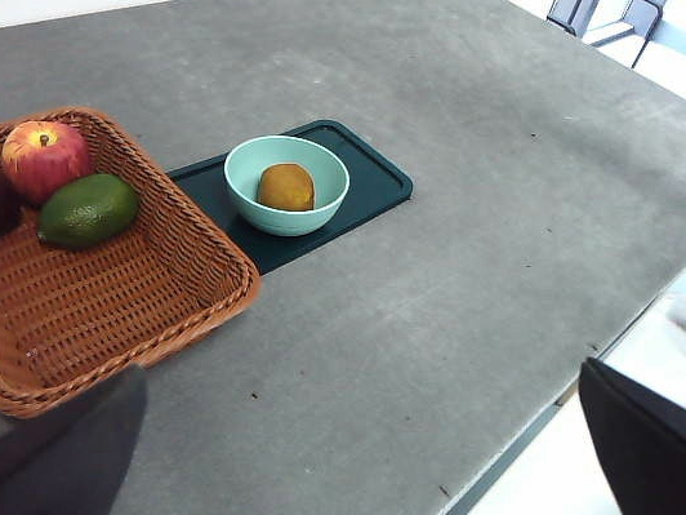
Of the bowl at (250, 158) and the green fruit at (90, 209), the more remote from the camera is the bowl.
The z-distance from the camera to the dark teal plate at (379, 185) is 66.7 centimeters.
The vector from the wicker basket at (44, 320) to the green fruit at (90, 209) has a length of 9.5 centimeters.
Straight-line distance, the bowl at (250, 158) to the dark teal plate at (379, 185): 15.3 centimeters.
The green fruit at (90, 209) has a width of 5.5 centimeters.
